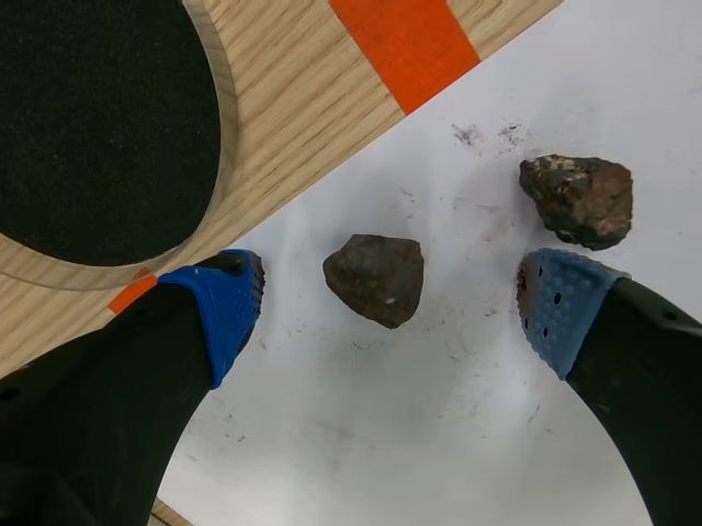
What's the rounded reddish-brown mineral's width? Tell me briefly. Around 2.5cm, I'd say.
At what distance from the camera does the knobbly dark brown rock appear? Tell me briefly. Somewhere near 8.7cm.
What is the depth value of the black disc? Answer in a sentence. That's 10.3cm.
I want to know how far the knobbly dark brown rock at (577,196) is from the black disc at (99,122). Tell me briefly. Somewhere around 11.0cm.
What's the camera depth reading for the rounded reddish-brown mineral? Answer in a sentence. It's about 9.9cm away.
